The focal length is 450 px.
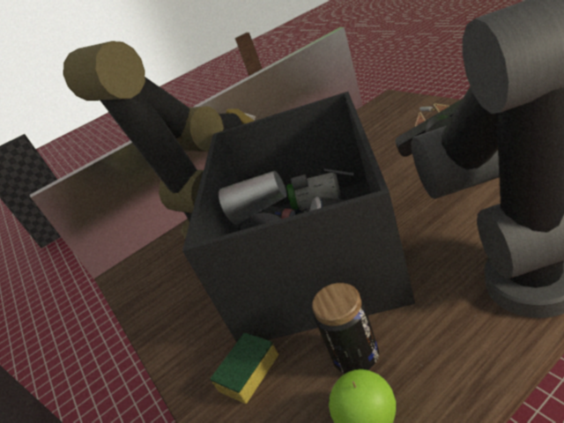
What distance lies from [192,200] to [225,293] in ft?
1.051

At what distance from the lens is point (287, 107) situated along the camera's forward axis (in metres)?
1.426

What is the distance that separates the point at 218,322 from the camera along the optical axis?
828mm

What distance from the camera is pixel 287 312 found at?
72.1 centimetres

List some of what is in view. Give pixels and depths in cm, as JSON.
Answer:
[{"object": "sponge", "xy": [244, 367], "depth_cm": 68.2}, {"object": "cup", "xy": [251, 196], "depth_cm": 79.0}, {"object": "jar", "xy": [314, 190], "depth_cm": 93.5}]

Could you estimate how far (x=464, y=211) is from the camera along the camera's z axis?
85.3 cm

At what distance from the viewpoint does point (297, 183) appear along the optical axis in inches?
36.24

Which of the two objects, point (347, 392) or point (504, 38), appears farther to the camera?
point (347, 392)

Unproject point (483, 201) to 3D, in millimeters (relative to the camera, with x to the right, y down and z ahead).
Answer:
(387, -19, 858)

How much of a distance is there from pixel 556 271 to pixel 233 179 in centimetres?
63.8

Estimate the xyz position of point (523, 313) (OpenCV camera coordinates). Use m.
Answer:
(0.340, 0.144, 0.627)

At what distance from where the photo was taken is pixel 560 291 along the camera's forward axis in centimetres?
60.7

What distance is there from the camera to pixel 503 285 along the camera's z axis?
2.119 ft

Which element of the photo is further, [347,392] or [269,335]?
[269,335]

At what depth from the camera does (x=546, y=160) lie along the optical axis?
503 mm

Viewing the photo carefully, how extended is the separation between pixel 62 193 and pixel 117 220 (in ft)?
0.514

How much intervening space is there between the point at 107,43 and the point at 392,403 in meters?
0.712

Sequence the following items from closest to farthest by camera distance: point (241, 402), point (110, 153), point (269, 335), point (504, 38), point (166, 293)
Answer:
point (504, 38) < point (241, 402) < point (269, 335) < point (166, 293) < point (110, 153)
